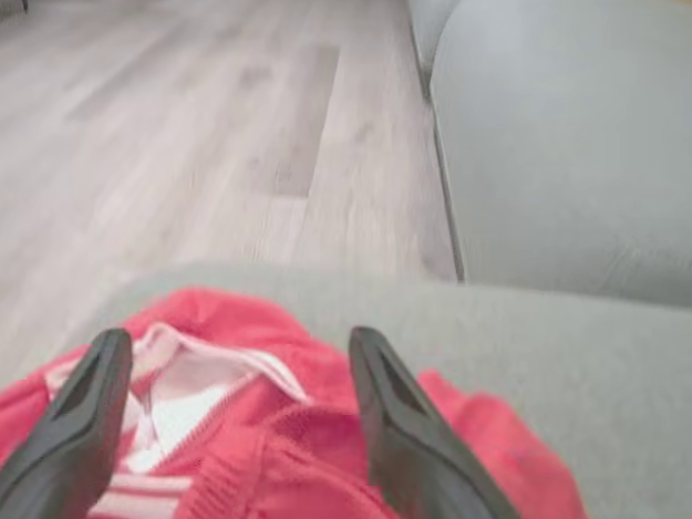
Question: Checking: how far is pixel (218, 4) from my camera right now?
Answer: 2682 mm

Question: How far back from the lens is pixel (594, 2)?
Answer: 1189 mm

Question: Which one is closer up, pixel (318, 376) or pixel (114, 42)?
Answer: pixel (318, 376)

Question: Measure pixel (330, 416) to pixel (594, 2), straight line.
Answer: 1229 mm

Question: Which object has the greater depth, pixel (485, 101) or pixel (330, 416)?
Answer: pixel (485, 101)

